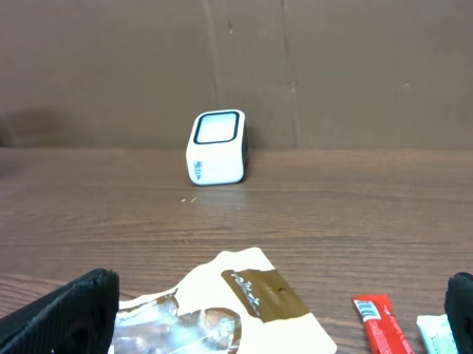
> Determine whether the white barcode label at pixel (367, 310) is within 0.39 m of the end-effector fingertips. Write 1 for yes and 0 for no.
1
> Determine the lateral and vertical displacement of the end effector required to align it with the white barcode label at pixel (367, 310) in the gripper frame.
0.073 m to the right / 0.171 m down
